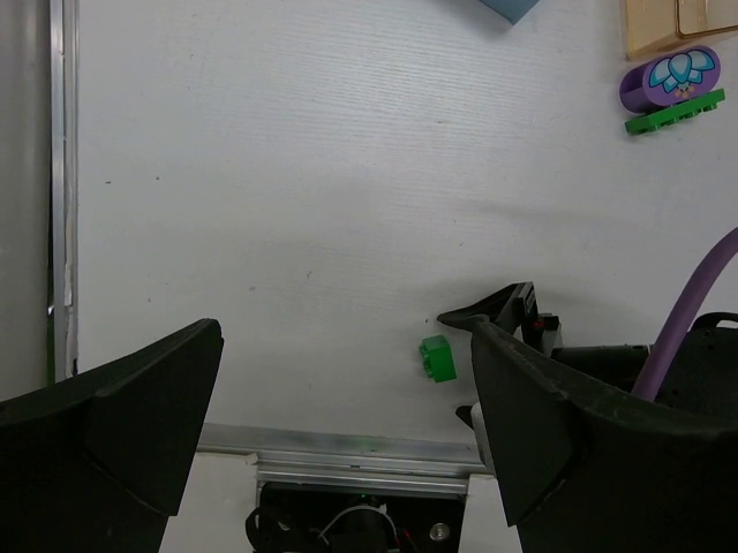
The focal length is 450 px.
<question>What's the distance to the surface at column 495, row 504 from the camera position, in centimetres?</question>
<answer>The surface at column 495, row 504 lies at roughly 44.4 centimetres from the camera.</answer>
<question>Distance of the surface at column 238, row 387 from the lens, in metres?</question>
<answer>The estimated depth of the surface at column 238, row 387 from the camera is 0.423 metres.</answer>
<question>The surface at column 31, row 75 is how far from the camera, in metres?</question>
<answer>In camera coordinates, the surface at column 31, row 75 has a depth of 0.376 metres.</answer>
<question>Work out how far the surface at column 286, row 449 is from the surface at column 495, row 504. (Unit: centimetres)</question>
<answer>distance from the surface at column 286, row 449 to the surface at column 495, row 504 is roughly 21.3 centimetres</answer>
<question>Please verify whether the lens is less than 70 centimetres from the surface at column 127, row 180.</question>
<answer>Yes</answer>
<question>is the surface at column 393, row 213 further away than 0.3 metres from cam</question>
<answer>Yes</answer>
